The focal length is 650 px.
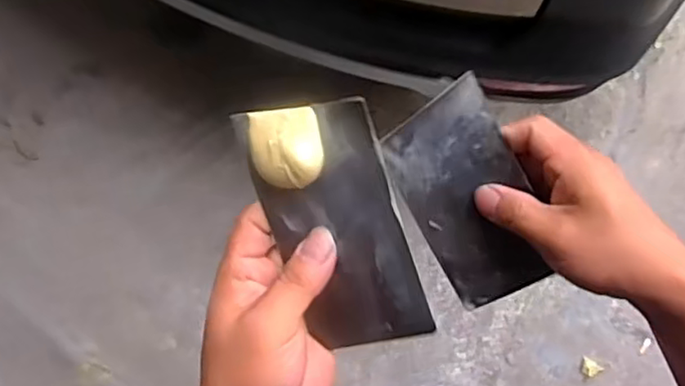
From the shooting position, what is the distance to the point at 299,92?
165.0 cm

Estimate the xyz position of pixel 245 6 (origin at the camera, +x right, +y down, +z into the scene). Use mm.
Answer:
(-172, -331, 1155)

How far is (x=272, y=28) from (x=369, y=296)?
89.9cm

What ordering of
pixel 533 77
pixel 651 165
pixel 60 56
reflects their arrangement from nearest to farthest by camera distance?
pixel 533 77 < pixel 651 165 < pixel 60 56

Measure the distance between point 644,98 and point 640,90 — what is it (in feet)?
0.081

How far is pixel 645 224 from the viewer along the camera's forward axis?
35.6cm

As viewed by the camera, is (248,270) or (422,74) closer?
(248,270)

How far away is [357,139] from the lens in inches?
12.70

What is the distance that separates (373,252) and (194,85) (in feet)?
4.727

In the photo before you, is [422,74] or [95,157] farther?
[95,157]

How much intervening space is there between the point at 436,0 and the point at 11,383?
3.899 ft

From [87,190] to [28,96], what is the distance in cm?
47.4

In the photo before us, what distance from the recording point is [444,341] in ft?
4.773

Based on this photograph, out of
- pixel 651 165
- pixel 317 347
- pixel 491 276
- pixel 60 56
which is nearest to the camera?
pixel 317 347

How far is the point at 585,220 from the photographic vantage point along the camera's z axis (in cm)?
35.1

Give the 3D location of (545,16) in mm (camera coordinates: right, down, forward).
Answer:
(289, -251, 923)

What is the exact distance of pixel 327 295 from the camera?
353 mm

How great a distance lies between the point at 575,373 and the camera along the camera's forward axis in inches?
56.93

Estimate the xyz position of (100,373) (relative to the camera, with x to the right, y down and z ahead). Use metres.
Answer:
(-0.529, 0.394, 1.416)

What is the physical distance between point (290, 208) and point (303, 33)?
86.3 centimetres

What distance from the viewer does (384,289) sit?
1.116ft

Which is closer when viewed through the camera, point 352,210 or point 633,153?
point 352,210

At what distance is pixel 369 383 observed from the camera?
140.7 cm
